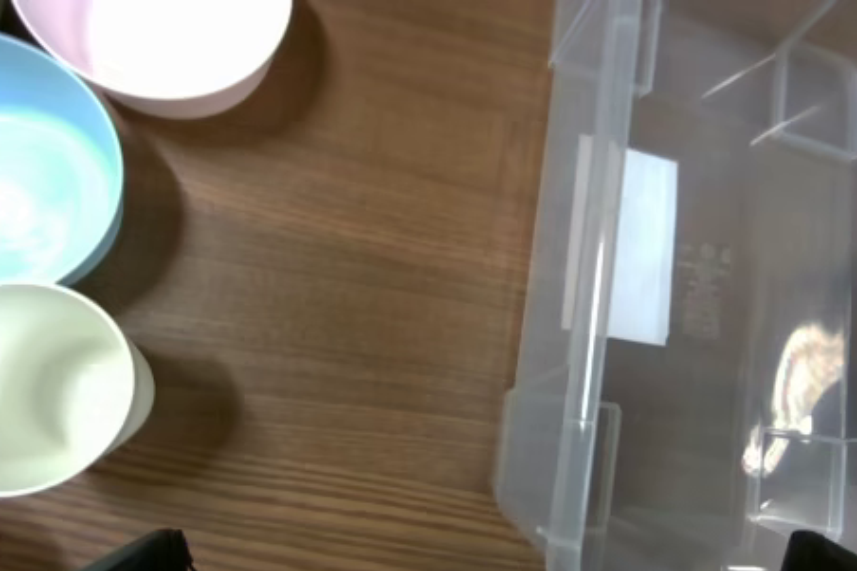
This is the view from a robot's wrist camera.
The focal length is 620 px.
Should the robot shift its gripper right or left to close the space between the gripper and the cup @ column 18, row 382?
left
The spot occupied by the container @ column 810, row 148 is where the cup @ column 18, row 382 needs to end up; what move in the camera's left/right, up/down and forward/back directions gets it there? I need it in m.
0.439 m right, then 0.155 m up, then 0.159 m forward
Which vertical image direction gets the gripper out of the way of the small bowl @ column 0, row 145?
down
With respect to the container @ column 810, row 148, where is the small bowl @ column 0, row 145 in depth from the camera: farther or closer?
closer
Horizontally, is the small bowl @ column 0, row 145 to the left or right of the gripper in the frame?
left
